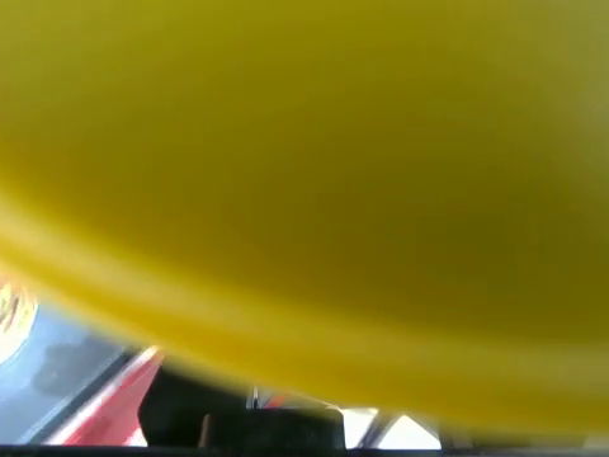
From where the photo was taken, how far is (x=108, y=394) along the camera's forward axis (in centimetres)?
19.0

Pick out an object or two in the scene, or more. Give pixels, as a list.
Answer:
- smooth yellow lid [305,191]

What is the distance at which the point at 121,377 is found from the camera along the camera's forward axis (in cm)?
19.5

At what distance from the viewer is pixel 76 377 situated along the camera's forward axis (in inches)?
7.46

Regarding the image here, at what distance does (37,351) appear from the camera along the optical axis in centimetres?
18.9

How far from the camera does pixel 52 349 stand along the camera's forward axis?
19.1 cm

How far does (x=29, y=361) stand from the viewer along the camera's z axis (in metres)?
0.186

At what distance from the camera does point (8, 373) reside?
0.597ft

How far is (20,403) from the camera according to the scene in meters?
0.179
